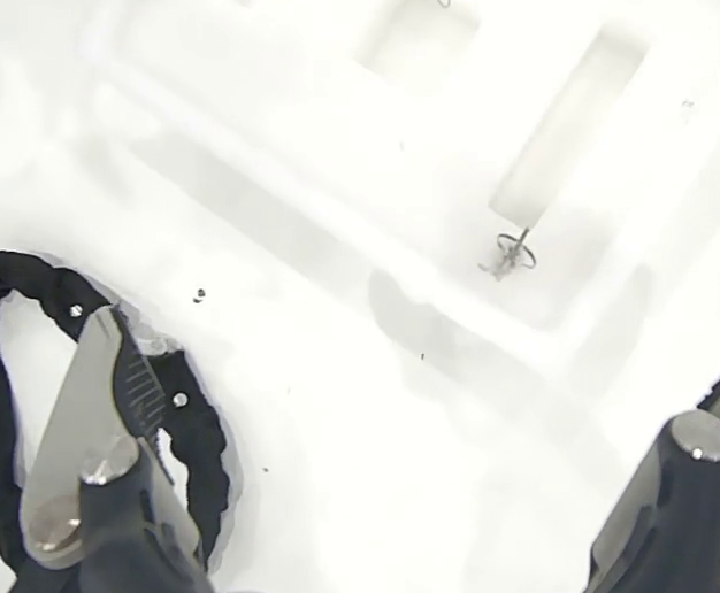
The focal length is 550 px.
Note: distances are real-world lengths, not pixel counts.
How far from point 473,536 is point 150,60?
0.303 metres

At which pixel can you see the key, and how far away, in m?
(510, 251), 0.245 m

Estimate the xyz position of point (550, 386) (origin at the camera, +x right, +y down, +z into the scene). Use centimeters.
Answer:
(9.6, 4.7, 27.4)

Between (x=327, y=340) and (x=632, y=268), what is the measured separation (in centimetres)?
16.3

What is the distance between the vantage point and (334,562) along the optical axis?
12.28 inches

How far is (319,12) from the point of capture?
0.887 ft

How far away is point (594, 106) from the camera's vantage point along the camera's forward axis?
0.772ft

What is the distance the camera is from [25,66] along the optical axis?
358mm

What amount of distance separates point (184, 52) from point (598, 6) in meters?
0.206

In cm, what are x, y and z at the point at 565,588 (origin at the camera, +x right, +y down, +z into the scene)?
(10.5, 15.3, 27.5)

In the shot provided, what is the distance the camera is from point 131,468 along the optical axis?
0.089 m

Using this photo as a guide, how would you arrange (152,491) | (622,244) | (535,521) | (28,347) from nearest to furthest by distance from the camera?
(152,491), (622,244), (535,521), (28,347)

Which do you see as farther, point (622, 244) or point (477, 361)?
point (477, 361)

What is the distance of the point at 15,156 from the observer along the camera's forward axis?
1.190 feet

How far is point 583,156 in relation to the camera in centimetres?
23.7

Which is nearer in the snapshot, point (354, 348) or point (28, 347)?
point (354, 348)

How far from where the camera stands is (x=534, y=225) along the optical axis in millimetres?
243

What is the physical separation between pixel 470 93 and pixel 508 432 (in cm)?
17.1
